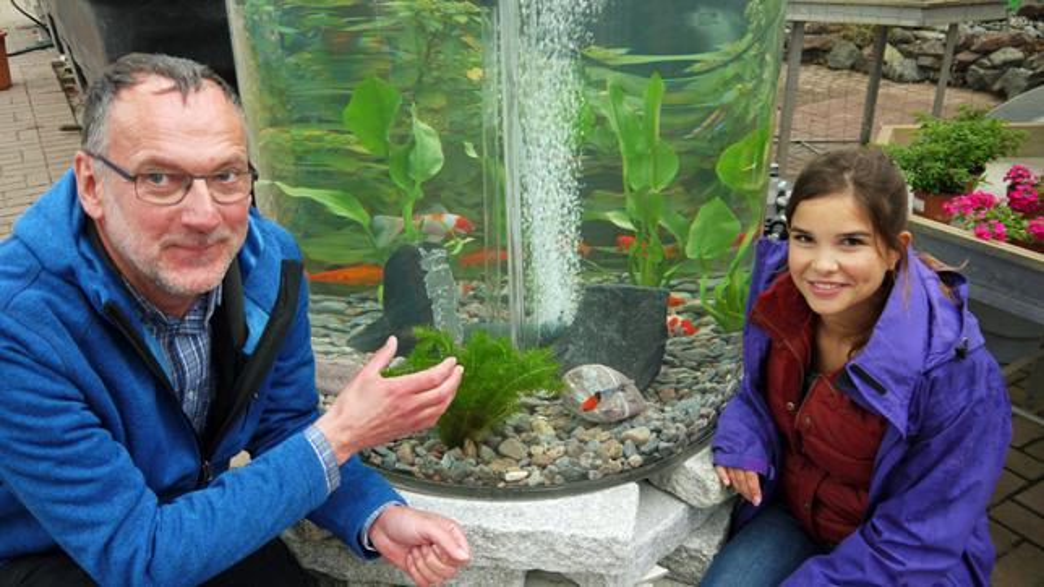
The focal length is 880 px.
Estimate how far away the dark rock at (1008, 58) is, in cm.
773.6
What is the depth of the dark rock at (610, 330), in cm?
213.9
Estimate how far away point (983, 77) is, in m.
7.797
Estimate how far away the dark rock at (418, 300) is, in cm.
220.5
